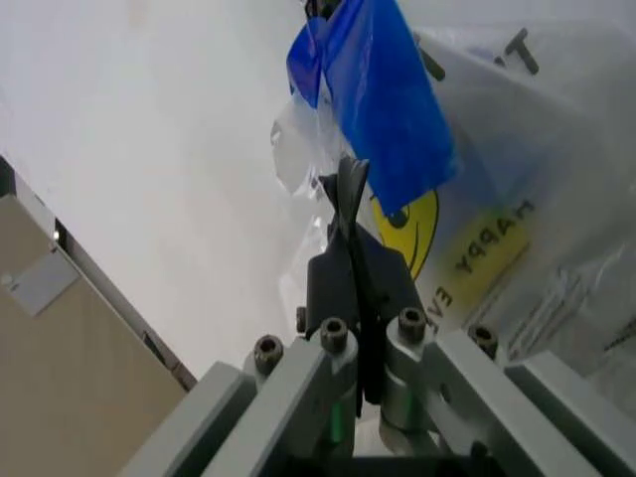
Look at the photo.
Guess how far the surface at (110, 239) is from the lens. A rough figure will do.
0.75 m.
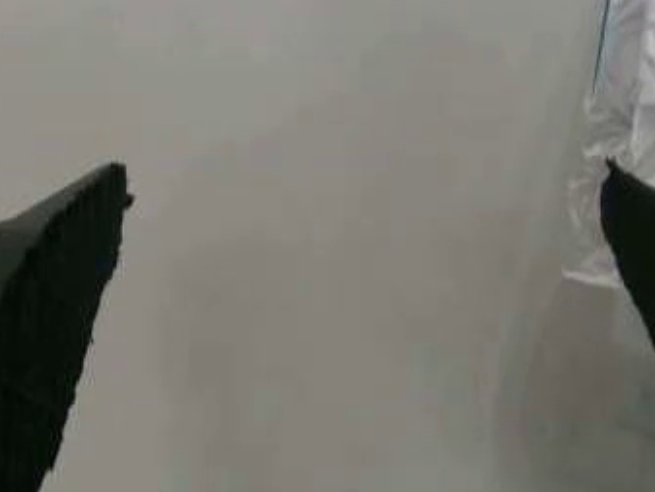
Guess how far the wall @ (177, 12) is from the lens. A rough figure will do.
0.35 m.
